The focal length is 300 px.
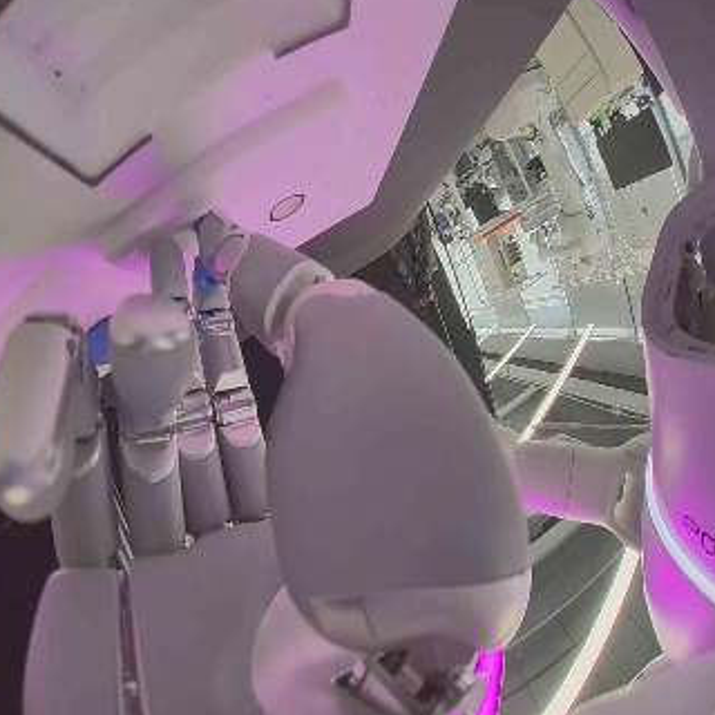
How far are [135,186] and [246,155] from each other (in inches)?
1.71

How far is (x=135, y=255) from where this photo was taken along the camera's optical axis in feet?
0.34

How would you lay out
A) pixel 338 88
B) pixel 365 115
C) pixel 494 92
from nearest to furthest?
pixel 338 88
pixel 365 115
pixel 494 92

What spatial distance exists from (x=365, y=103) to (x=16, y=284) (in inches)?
6.29

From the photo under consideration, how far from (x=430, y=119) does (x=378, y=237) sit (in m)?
0.28

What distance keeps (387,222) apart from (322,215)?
0.625 feet

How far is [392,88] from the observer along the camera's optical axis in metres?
0.12

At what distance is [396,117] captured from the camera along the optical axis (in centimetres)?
14.7

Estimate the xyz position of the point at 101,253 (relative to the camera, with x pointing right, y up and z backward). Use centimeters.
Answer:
(-10.0, 3.3, -8.7)

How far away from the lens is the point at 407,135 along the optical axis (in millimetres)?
178

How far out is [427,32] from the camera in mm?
96

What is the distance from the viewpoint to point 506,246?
3.16 meters

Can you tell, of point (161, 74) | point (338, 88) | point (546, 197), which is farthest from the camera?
point (546, 197)

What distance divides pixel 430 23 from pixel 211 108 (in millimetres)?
90

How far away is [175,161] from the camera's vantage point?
7.7 centimetres

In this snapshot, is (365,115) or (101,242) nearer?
(101,242)

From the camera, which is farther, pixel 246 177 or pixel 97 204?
pixel 246 177

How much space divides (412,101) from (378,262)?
57.7 cm

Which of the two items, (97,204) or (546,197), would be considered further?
(546,197)

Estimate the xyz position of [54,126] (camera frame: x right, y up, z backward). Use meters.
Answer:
(-0.052, 0.034, -0.029)

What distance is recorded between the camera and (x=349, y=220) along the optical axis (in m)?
0.28

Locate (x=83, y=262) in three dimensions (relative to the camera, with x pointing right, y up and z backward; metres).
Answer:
(-0.106, 0.030, -0.083)

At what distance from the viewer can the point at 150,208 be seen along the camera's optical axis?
0.289 feet
